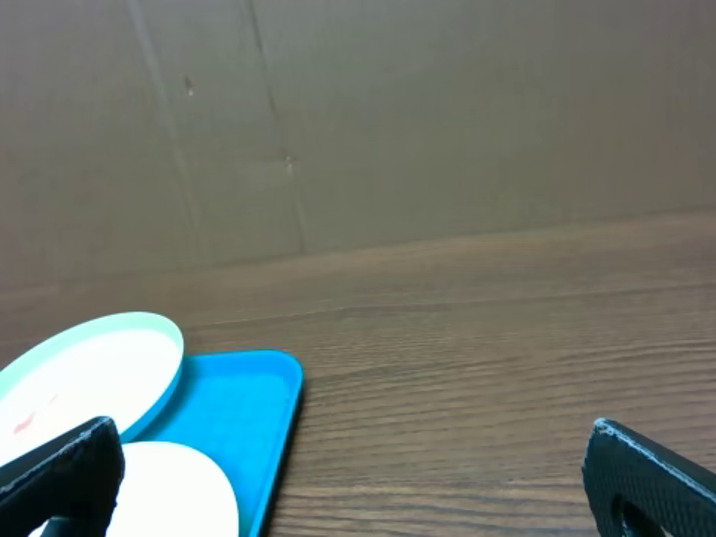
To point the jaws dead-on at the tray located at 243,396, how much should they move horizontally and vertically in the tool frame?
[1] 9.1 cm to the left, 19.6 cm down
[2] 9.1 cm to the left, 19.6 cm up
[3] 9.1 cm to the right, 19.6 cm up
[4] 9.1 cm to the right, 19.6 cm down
[1]
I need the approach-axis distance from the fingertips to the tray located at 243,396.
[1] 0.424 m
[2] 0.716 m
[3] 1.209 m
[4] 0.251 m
[4]
